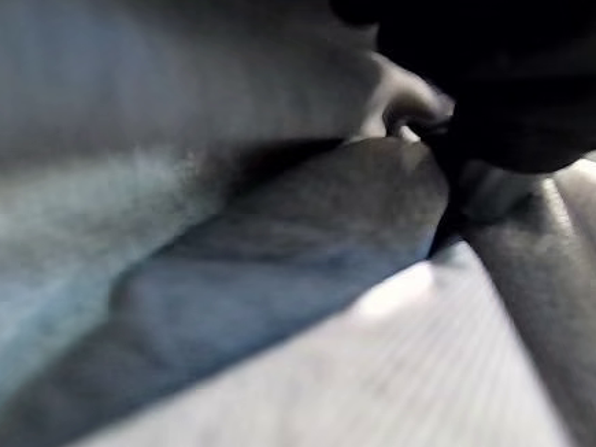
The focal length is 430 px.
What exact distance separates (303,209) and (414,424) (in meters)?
0.04

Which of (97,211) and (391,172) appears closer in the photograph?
(97,211)

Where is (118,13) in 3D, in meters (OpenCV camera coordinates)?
(-0.026, -0.030, 0.060)

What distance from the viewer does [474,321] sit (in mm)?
68

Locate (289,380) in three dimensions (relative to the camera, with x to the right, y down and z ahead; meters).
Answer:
(-0.001, 0.018, 0.050)

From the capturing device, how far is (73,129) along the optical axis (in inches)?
2.35

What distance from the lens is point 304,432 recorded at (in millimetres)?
46

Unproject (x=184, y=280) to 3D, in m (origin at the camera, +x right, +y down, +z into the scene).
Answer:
(-0.017, 0.009, 0.065)

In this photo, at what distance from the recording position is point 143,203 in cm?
7.0

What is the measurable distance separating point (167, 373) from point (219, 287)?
16mm

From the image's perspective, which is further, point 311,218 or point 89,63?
point 311,218

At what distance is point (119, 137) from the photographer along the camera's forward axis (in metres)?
0.07

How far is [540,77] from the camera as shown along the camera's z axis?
7.4cm

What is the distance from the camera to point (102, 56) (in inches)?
2.37

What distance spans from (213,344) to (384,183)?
5.0cm

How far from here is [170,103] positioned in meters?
0.07

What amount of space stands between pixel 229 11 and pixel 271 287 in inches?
1.95

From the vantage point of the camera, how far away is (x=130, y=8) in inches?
2.43

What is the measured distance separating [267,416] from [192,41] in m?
0.06

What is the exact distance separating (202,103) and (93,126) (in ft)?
0.06
